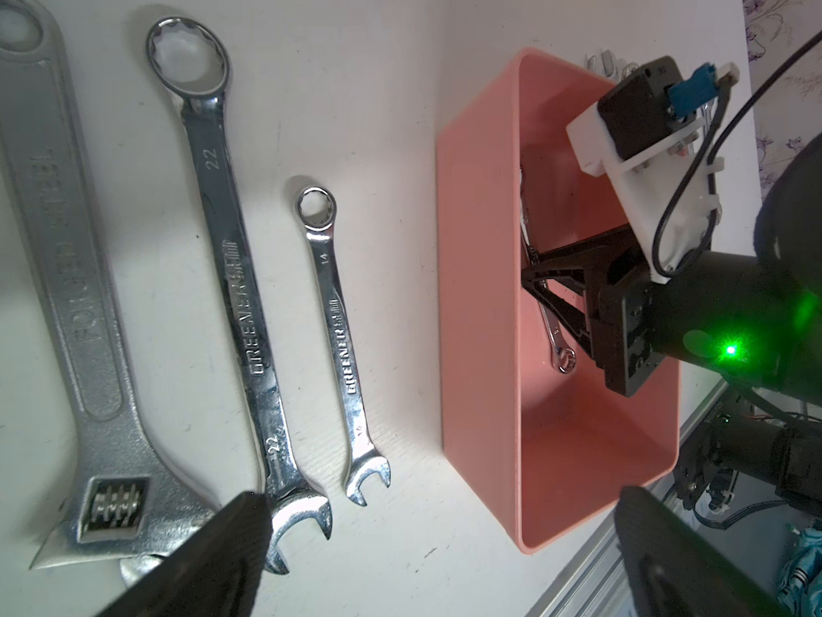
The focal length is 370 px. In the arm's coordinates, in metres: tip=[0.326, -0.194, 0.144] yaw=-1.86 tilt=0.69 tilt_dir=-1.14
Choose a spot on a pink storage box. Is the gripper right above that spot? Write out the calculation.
Pink storage box: at (548, 442)
Going straight down, the gripper lands at: (323, 385)
Error right in the image: about 0.162 m
Error up in the image: about -0.060 m
Image right, in the arm's axes = (cos(yaw), sin(yaw)) = (cos(-1.86), sin(-1.86)) = (-0.285, -0.958)
Image up, in the arm's axes = (-sin(yaw), cos(yaw)) = (0.958, -0.285)
Move = error right * image right + error up * image up = 0.162 * (-0.285, -0.958) + (-0.060) * (0.958, -0.285) = (-0.104, -0.138) m
New position = tip + move = (0.326, -0.194) + (-0.104, -0.138) = (0.222, -0.332) m
Distance to move = sqrt((-0.104)^2 + (-0.138)^2) = 0.173 m
Lined up (within 0.02 m)? 0.173 >= 0.02, so no
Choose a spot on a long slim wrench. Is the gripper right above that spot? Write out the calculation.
Long slim wrench: at (297, 501)
Going straight down, the gripper lands at: (323, 385)
Error right in the image: about -0.015 m
Error up in the image: about -0.057 m
Image right, in the arm's axes = (cos(yaw), sin(yaw)) = (cos(-1.86), sin(-1.86)) = (-0.285, -0.958)
Image up, in the arm's axes = (-sin(yaw), cos(yaw)) = (0.958, -0.285)
Move = error right * image right + error up * image up = -0.015 * (-0.285, -0.958) + (-0.057) * (0.958, -0.285) = (-0.050, 0.031) m
New position = tip + move = (0.326, -0.194) + (-0.050, 0.031) = (0.276, -0.163) m
Distance to move = sqrt((-0.050)^2 + 0.031^2) = 0.059 m
Lined up (within 0.02 m)? 0.059 >= 0.02, so no
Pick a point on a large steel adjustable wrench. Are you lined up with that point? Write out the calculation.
Large steel adjustable wrench: at (133, 511)
Going straight down, the gripper lands at: (323, 385)
Error right in the image: about -0.084 m
Error up in the image: about -0.038 m
Image right, in the arm's axes = (cos(yaw), sin(yaw)) = (cos(-1.86), sin(-1.86)) = (-0.285, -0.958)
Image up, in the arm's axes = (-sin(yaw), cos(yaw)) = (0.958, -0.285)
Move = error right * image right + error up * image up = -0.084 * (-0.285, -0.958) + (-0.038) * (0.958, -0.285) = (-0.012, 0.091) m
New position = tip + move = (0.326, -0.194) + (-0.012, 0.091) = (0.314, -0.103) m
Distance to move = sqrt((-0.012)^2 + 0.091^2) = 0.092 m
Lined up (within 0.02 m)? 0.092 >= 0.02, so no
